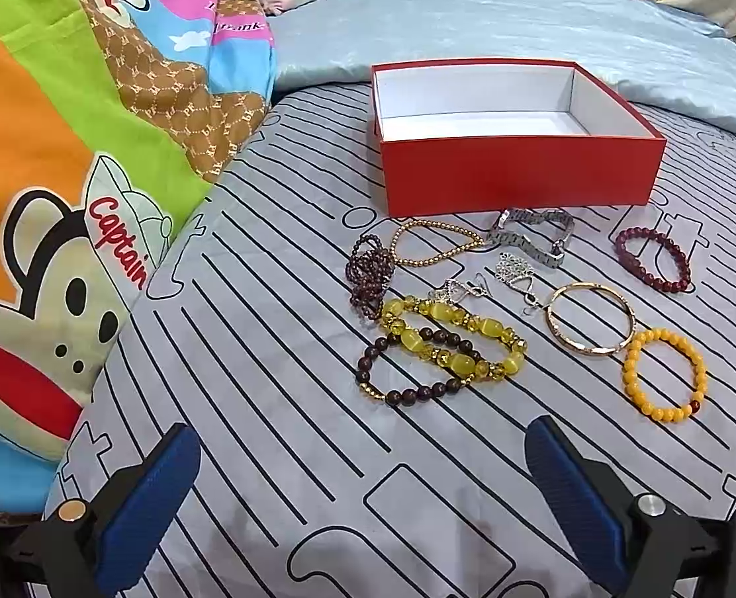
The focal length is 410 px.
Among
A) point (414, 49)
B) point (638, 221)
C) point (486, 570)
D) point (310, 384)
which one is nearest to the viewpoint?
point (486, 570)

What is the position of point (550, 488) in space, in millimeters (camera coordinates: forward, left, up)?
(93, -49, -51)

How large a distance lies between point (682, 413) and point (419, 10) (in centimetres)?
78.6

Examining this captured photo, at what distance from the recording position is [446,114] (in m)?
0.408

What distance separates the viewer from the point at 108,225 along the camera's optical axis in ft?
0.852

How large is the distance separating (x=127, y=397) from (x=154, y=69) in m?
0.401

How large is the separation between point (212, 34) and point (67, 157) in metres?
0.403

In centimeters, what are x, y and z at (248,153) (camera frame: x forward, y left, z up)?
(40.1, 12.6, 15.6)

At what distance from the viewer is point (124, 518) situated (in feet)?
0.212

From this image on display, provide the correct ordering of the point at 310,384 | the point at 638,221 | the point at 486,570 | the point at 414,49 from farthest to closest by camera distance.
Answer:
the point at 414,49 > the point at 638,221 > the point at 310,384 > the point at 486,570

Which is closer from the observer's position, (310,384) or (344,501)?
(344,501)

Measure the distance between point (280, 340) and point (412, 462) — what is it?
0.109 m

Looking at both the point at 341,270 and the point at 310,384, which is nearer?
the point at 310,384

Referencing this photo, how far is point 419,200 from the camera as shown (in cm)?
29.0

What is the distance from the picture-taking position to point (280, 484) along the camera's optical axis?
18.8 cm

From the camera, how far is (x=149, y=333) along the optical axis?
26.0cm

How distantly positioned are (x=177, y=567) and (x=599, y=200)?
0.379 m

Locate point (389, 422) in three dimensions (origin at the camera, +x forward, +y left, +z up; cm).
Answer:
(20.5, -1.1, -6.4)

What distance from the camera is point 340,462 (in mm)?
193

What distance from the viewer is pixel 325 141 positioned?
0.392 metres

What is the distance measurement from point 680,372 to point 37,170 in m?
0.435

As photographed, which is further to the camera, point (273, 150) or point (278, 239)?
point (273, 150)

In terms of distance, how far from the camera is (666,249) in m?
0.253
